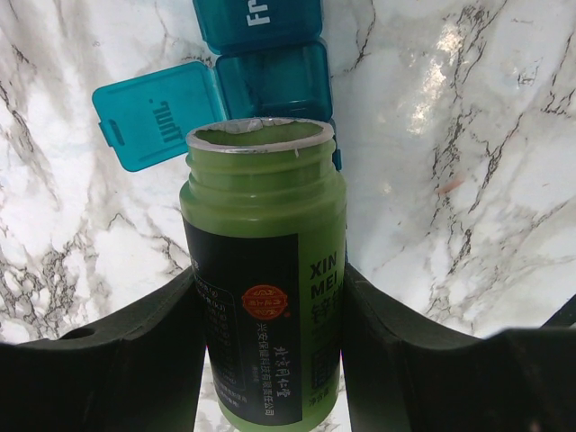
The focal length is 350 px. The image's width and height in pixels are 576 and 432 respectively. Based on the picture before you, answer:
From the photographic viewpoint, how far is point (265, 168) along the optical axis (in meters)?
0.08

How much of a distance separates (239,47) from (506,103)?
0.337 ft

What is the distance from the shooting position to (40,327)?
276 mm

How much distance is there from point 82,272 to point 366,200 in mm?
188

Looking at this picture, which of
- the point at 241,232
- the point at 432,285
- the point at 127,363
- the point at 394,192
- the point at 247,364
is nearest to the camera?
the point at 127,363

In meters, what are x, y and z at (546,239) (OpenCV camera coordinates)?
(0.123, 0.009, 0.168)

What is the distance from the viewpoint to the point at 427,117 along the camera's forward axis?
142mm

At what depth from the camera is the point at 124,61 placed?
0.476 feet

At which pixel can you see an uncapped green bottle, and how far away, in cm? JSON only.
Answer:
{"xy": [265, 252], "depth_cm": 8.9}

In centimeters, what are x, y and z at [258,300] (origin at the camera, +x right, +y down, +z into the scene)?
(-0.9, 2.2, 9.5)

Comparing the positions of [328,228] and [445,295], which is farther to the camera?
[445,295]

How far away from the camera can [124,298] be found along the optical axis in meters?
0.24

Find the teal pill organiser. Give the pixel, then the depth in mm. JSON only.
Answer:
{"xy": [269, 81], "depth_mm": 123}

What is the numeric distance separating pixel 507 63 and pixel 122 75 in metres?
0.15

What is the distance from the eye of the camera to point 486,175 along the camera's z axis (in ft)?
0.50

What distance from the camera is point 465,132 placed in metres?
0.14

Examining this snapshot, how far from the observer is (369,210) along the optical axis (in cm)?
17.2

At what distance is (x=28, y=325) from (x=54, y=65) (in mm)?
224

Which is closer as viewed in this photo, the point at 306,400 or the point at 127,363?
the point at 127,363
